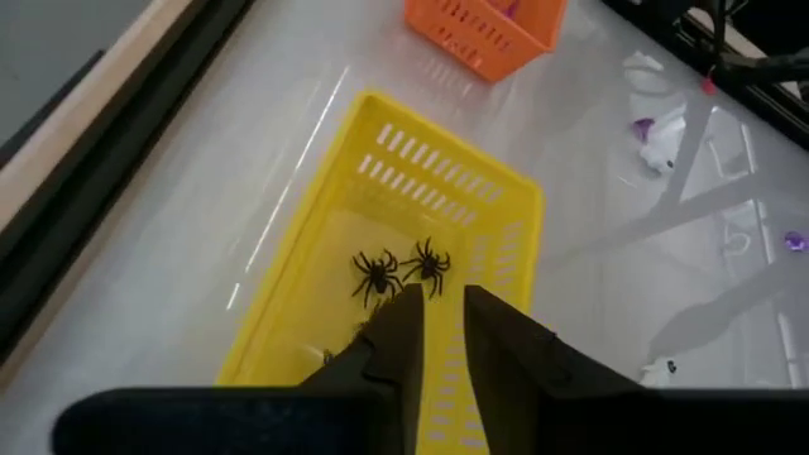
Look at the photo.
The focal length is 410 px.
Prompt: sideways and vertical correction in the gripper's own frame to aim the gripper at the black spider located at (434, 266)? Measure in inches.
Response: You'd move 0.2 inches right and 1.7 inches down.

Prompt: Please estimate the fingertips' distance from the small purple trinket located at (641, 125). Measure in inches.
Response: 14.9 inches away.

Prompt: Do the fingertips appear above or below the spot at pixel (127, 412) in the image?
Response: In the image, the fingertips are above the spot at pixel (127, 412).

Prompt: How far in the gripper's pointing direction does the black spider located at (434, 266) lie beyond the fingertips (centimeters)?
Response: Approx. 11.9 centimeters.

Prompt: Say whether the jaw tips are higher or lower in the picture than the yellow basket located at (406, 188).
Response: The jaw tips are lower in the picture.

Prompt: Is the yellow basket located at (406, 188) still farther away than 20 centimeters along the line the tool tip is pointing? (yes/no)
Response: no

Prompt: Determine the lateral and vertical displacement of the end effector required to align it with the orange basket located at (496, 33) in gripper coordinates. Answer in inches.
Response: Shift 2.0 inches right and 3.5 inches up.

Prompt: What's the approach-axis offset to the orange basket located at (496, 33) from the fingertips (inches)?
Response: That'd be 8.4 inches.

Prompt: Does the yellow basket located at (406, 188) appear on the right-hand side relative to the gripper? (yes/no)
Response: no

